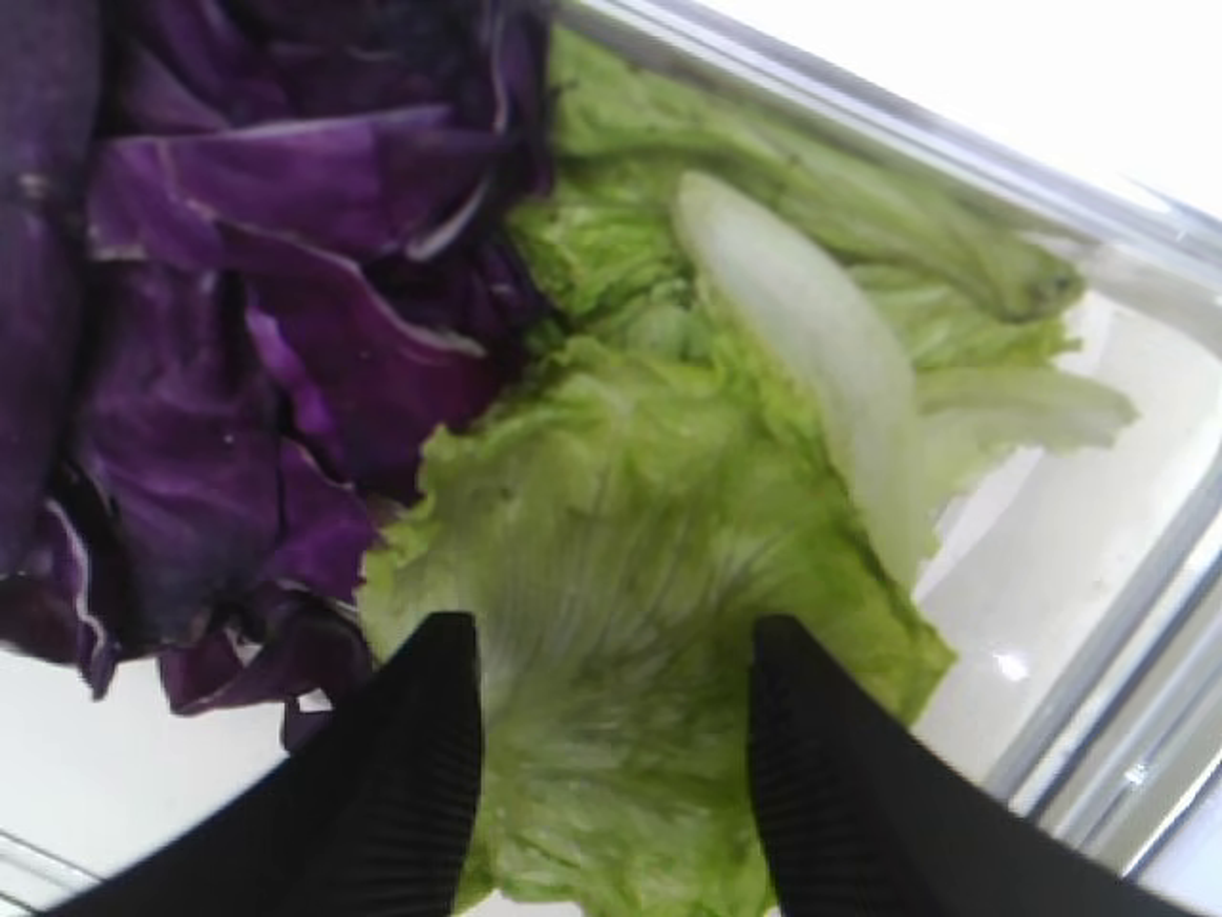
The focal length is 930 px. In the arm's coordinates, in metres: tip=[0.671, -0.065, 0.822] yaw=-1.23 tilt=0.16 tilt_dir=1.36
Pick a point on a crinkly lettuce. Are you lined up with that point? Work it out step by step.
Crinkly lettuce: at (652, 516)
Going straight down, the gripper lands at: (625, 644)
Gap right in the picture ≈ 0.003 m
Gap up in the picture ≈ 0.020 m
Picture right, in the arm's axes = (cos(yaw), sin(yaw)) = (cos(-1.23), sin(-1.23)) = (0.334, -0.942)
Picture up, in the arm's axes = (-sin(yaw), cos(yaw)) = (0.942, 0.334)
Move = gap right * picture right + gap up * picture up = 0.003 * (0.334, -0.942) + 0.020 * (0.942, 0.334) = (0.020, 0.004) m
Target = tip + move = (0.671, -0.065) + (0.020, 0.004) = (0.691, -0.061) m
Distance to move = sqrt(0.020^2 + 0.004^2) = 0.02040 m
Lined up (within 0.02 m)? 0.02040 >= 0.02, so no
